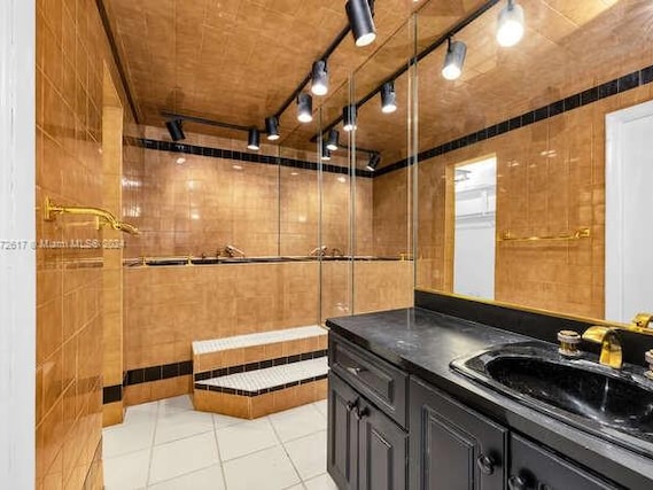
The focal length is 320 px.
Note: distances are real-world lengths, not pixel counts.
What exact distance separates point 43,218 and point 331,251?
3008 millimetres

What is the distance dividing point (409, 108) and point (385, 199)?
5.23 ft

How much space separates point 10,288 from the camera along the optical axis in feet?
2.53

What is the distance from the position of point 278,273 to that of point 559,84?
8.31ft

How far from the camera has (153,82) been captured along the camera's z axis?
7.99ft

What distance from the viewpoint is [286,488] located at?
1673mm

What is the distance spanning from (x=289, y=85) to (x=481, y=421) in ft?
7.98

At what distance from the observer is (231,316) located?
297cm

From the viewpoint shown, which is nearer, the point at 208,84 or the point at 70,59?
the point at 70,59

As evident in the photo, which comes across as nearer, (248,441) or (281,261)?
(248,441)

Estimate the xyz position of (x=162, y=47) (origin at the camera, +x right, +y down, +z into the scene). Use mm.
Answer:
(-995, -1203, 2014)

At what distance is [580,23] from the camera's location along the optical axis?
143 centimetres

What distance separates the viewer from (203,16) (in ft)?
5.71

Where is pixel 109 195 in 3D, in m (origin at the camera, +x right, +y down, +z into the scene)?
(-1.49, -0.34, 2.30)

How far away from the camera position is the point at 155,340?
8.80ft

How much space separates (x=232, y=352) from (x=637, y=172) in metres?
2.66

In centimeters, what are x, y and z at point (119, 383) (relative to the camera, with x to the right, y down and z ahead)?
(-145, 98, 235)

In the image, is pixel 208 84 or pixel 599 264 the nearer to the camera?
pixel 599 264

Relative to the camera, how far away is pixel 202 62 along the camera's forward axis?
2175mm

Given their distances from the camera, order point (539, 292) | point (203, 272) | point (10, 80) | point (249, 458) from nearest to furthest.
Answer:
point (10, 80), point (539, 292), point (249, 458), point (203, 272)

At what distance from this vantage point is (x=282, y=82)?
240cm

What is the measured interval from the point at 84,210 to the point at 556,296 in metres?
1.74

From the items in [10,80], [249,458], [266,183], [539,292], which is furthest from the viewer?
[266,183]
